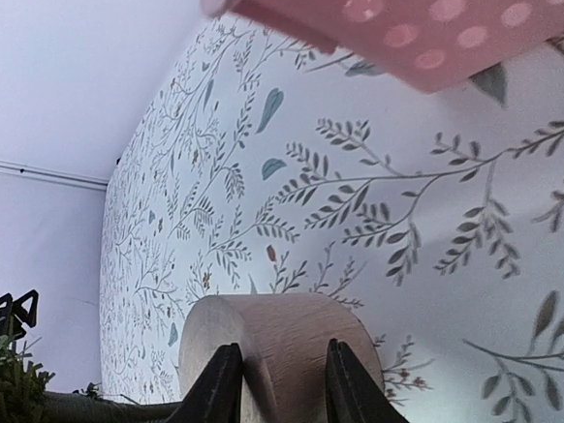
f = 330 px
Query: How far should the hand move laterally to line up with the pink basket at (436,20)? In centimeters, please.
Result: Right: 3.9cm.
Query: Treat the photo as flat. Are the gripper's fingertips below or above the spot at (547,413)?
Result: Above.
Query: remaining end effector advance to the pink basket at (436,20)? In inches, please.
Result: 0.7in.
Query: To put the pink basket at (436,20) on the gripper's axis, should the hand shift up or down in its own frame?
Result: Up.
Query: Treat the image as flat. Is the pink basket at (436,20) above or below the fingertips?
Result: Above.
